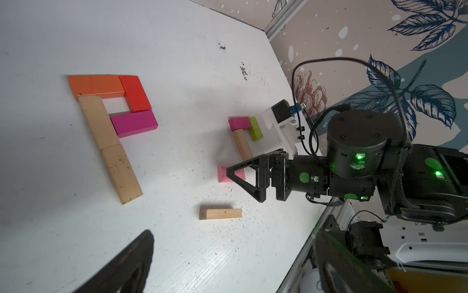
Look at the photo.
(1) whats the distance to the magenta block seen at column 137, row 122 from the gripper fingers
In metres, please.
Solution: Approx. 0.235 m.
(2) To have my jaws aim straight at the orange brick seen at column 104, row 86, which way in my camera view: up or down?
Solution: Up.
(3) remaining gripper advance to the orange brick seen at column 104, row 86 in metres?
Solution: Approx. 0.193 m.
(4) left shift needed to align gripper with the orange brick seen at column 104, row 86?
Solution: Yes.
